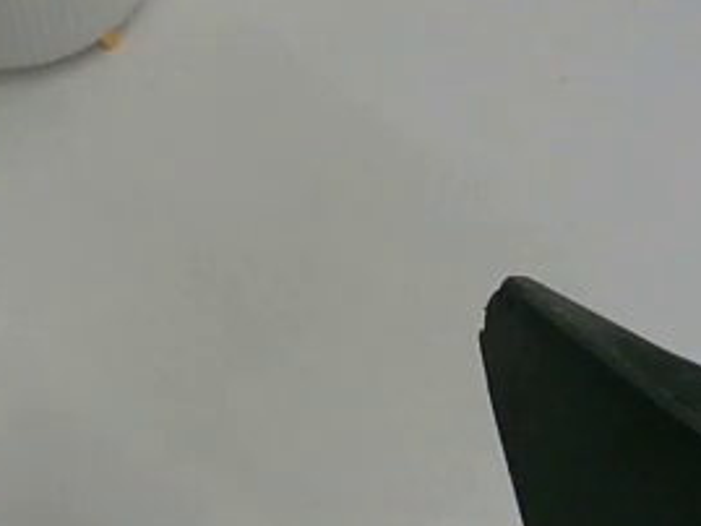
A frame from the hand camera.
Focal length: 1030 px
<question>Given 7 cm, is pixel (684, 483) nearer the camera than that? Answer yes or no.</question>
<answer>no</answer>
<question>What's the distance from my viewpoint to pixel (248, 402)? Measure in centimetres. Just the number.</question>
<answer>40.6</answer>
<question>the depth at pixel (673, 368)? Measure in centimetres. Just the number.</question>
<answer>11.3</answer>
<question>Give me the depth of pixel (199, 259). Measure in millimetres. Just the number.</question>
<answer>432</answer>
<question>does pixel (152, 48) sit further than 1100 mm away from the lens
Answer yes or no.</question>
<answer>no</answer>
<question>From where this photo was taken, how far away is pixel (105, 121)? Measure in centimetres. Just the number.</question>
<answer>45.9</answer>
